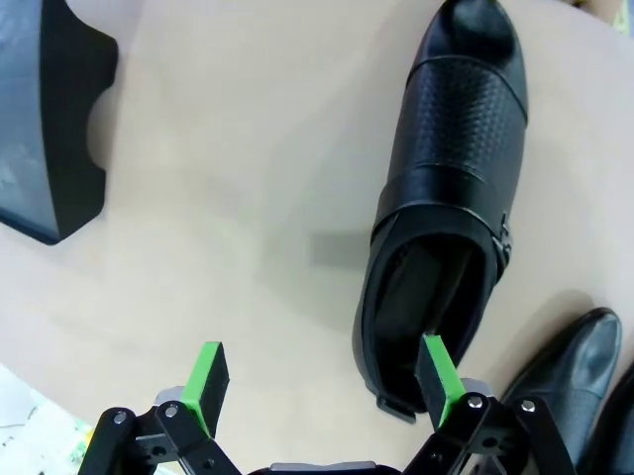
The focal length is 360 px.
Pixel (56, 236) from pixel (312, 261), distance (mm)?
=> 220mm
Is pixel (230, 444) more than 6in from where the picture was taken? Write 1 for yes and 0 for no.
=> 1
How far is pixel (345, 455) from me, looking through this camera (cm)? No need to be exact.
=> 32cm
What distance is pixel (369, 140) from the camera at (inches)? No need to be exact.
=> 10in
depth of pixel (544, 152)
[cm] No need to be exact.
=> 22cm
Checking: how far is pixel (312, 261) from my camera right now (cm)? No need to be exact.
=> 27cm
